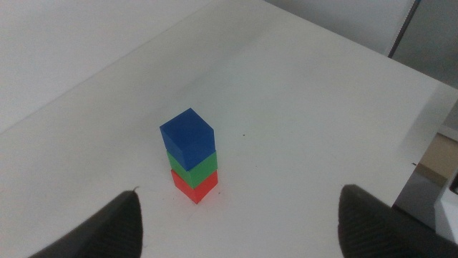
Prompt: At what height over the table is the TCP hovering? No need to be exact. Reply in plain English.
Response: The drop is 14 inches.

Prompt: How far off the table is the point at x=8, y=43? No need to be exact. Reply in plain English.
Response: Its height is 6 inches.

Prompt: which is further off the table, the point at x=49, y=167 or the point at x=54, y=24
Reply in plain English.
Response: The point at x=54, y=24 is higher.

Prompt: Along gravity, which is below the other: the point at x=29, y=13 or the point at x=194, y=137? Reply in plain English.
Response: The point at x=194, y=137 is lower.

